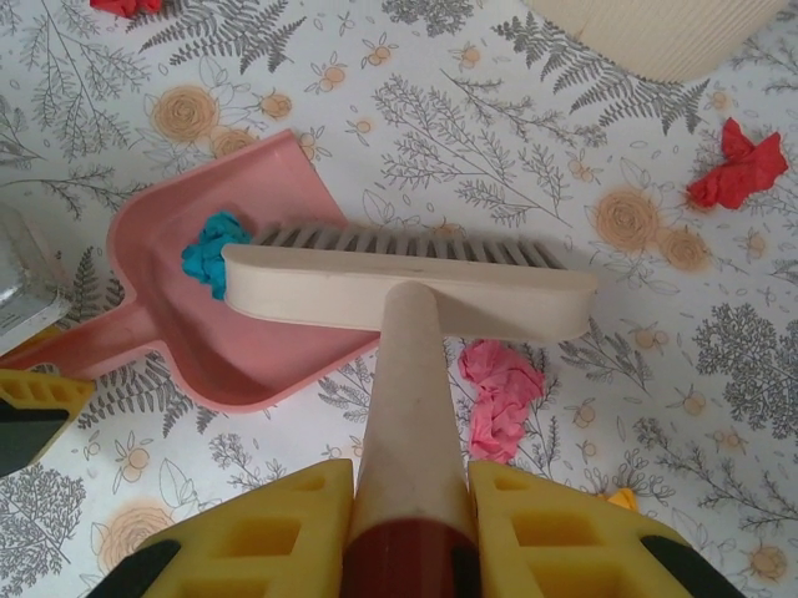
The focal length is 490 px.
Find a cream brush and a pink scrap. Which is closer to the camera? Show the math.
Cream brush: pixel (412, 284), depth ~ 18.4 cm
Pink scrap: pixel (499, 396), depth ~ 26.3 cm
Comparison: 18.4 < 26.3
Answer: cream brush
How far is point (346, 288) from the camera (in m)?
0.19
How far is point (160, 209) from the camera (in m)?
0.28
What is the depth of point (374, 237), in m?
0.24
